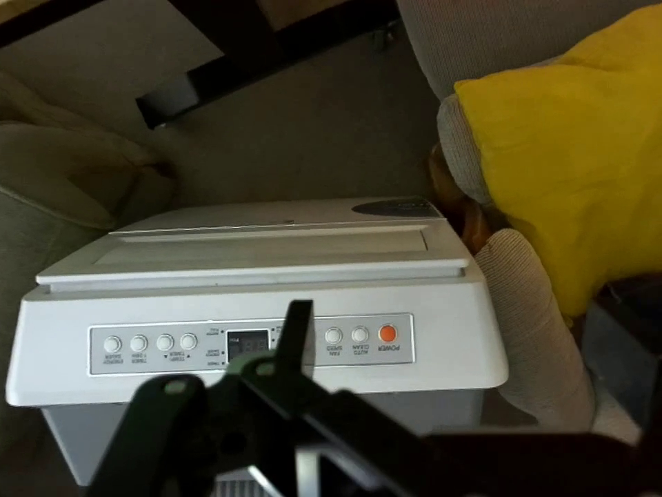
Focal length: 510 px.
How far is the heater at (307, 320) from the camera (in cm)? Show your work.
Real size: about 46.9 cm
Opposite edges: (10, 365), (489, 294)
Apparent size = sqrt((489 - 10)^2 + (365 - 294)^2) = 484 px
Depth = focal length * real size / apparent size = 510 * 46.9 / 484 = 49.4 cm
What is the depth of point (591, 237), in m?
0.75
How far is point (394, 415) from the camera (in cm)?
51.3
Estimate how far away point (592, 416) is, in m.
0.80
